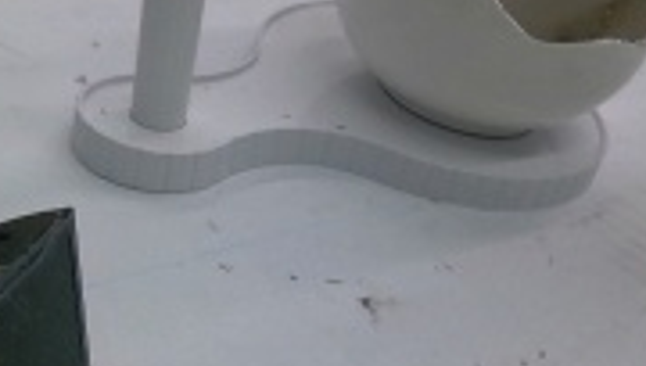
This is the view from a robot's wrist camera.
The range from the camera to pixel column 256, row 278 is 246 millimeters.
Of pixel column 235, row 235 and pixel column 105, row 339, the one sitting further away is pixel column 235, row 235.
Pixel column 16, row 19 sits 351 millimeters from the camera.
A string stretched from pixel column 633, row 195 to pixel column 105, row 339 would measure 256 millimeters.
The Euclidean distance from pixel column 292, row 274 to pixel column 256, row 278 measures 13 millimeters.
